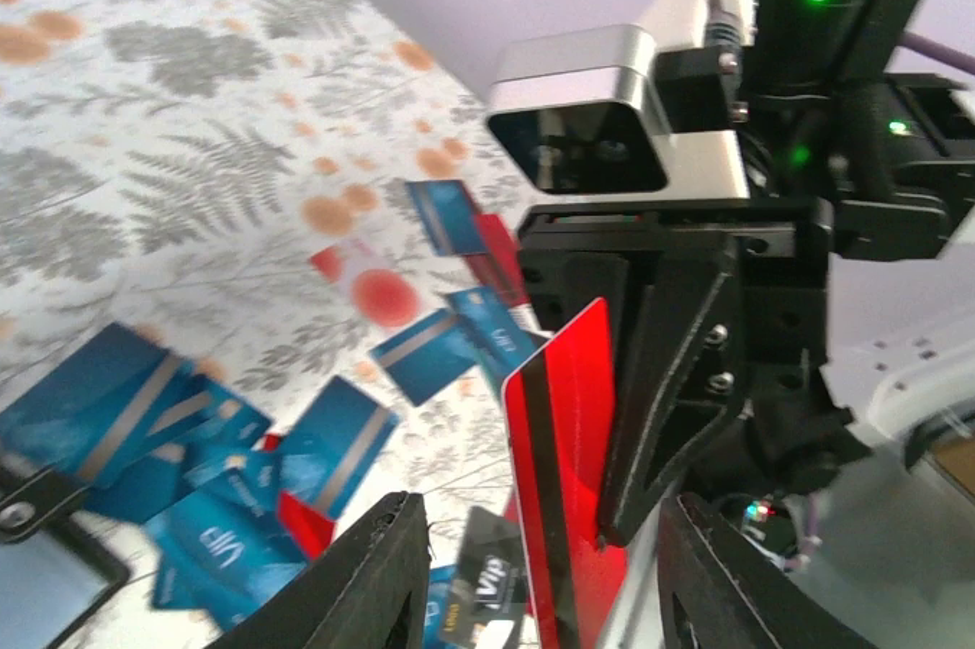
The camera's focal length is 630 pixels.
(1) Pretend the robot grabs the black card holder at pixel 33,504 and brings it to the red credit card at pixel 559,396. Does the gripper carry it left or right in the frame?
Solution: right
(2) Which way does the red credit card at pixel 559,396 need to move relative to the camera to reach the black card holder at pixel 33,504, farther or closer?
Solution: farther
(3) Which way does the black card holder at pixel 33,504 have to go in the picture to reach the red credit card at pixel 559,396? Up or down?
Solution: up
